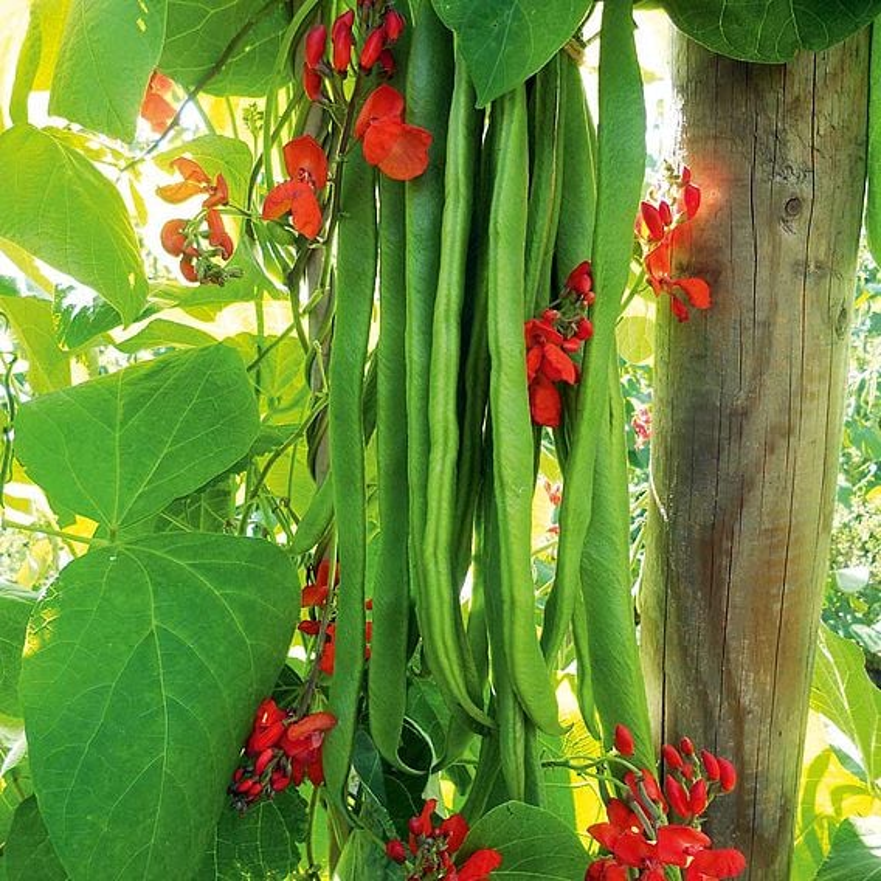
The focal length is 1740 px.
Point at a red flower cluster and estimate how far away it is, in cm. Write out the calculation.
Pixel: (557, 346)
Opposite edges: (535, 424), (585, 261)
Size in pixels = √((585 − 535)² + (424 − 261)²) = 170 px
Actual size ≈ 6.4 cm
Distance = focal length × actual size / size in pixels = 1740 × 6.4 / 170 = 65.5 cm
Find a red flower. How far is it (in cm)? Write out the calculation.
Pixel: (300, 186)
Opposite edges: (293, 227), (307, 135)
Size in pixels = √((307 − 293)² + (227 − 135)²) = 93 px
Actual size ≈ 3.6 cm
Distance = focal length × actual size / size in pixels = 1740 × 3.6 / 93 = 67.4 cm
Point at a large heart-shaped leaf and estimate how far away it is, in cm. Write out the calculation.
Pixel: (140, 433)
Opposite edges: (28, 470), (252, 396)
Size in pixels = √((252 − 28)² + (470 − 396)²) = 236 px
Actual size ≈ 10.1 cm
Distance = focal length × actual size / size in pixels = 1740 × 10.1 / 236 = 74.5 cm
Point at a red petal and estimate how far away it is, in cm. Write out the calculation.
Pixel: (379, 109)
Opposite edges: (355, 131), (399, 92)
Size in pixels = √((399 − 355)² + (131 − 92)²) = 59 px
Actual size ≈ 2.2 cm
Distance = focal length × actual size / size in pixels = 1740 × 2.2 / 59 = 64.9 cm
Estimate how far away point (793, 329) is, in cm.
71.8
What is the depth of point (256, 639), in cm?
69.4
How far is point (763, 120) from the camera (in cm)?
70.4
